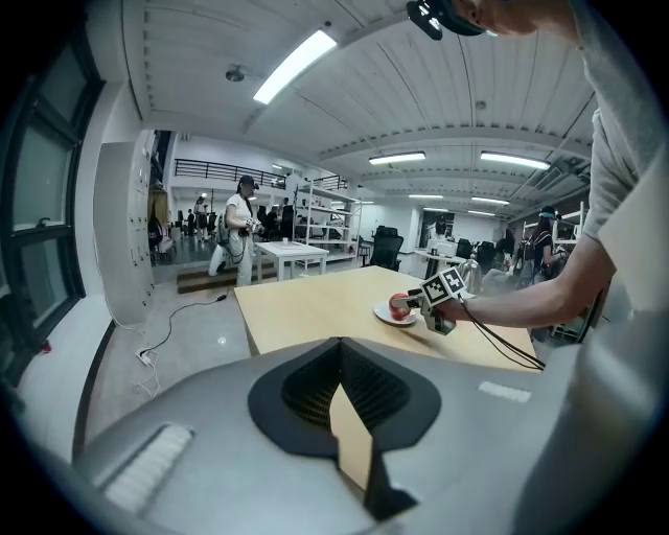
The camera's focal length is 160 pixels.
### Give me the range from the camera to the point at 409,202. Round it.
roughly 185in

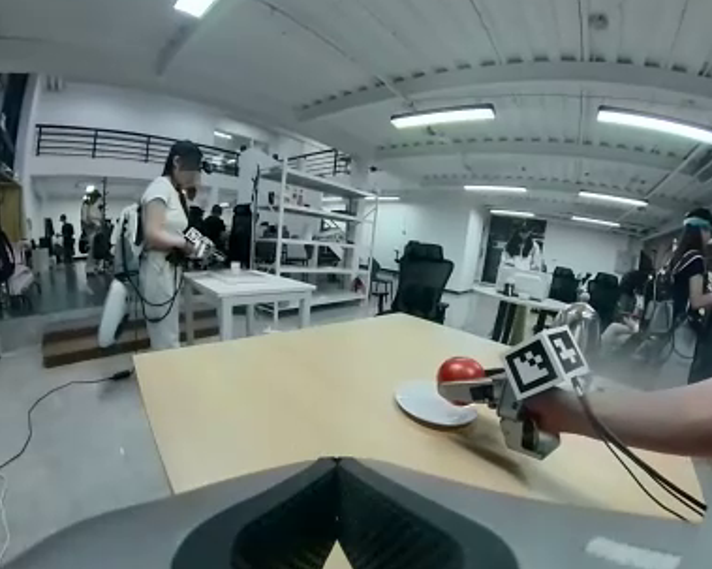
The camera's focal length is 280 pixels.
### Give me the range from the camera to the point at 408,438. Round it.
roughly 15in

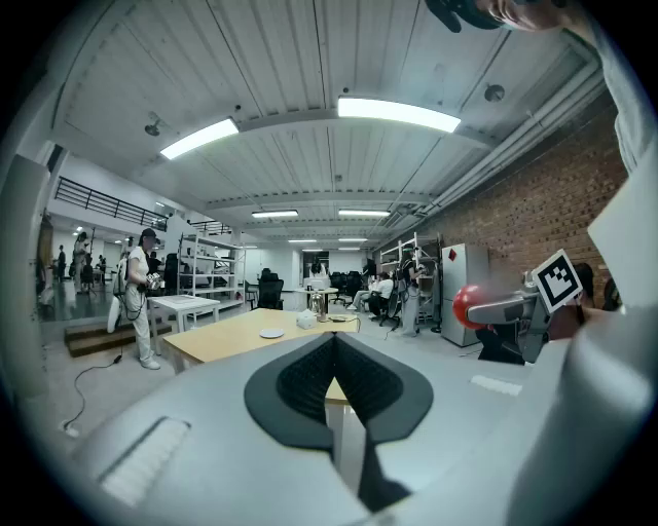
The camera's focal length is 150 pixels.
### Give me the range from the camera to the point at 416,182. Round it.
roughly 102in

